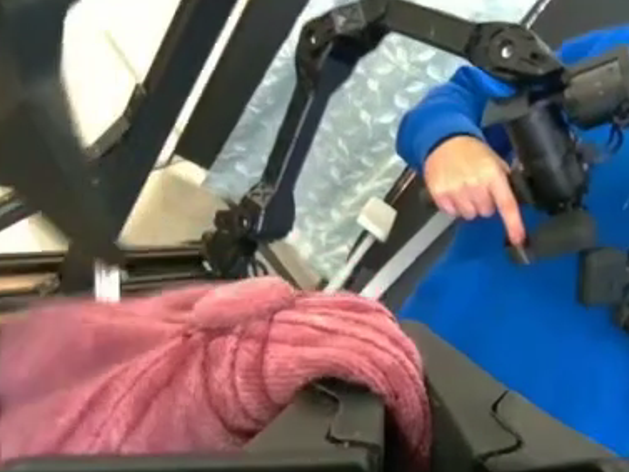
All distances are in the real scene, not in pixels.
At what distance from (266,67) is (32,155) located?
2.427 meters

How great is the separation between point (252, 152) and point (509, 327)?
2063mm

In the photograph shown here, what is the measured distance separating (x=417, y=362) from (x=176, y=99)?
49.5 centimetres

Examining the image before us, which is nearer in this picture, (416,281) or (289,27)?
(416,281)

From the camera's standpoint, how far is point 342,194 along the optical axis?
253.6 cm

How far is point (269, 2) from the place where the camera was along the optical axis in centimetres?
239.9

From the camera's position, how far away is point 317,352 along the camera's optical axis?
80mm

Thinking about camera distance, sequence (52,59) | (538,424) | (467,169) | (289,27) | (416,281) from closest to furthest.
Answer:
(538,424), (52,59), (467,169), (416,281), (289,27)

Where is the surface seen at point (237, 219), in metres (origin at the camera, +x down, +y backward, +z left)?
(-0.024, -0.805, 0.111)

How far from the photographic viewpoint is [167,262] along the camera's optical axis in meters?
0.800

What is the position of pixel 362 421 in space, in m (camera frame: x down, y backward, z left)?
(0.023, -0.065, -0.006)

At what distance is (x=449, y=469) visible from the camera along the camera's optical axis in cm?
6.9

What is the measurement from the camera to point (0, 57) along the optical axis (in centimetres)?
14.8

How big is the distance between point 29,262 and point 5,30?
0.581m

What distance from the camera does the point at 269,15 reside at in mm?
2411

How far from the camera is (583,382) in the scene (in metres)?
0.674

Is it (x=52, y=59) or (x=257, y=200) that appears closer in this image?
(x=52, y=59)
